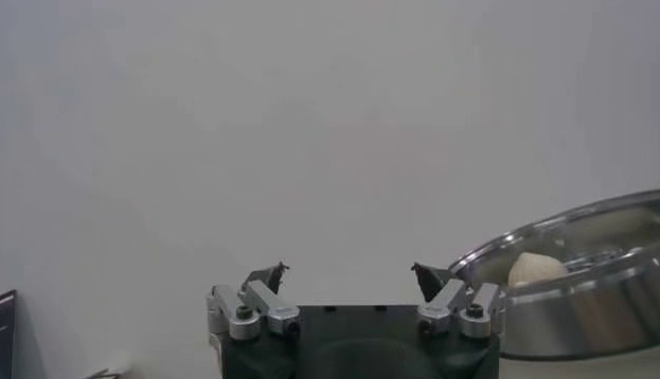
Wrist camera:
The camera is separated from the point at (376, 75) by 0.709 metres.
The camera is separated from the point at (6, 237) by 0.714 metres.
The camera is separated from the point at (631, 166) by 0.696 metres.
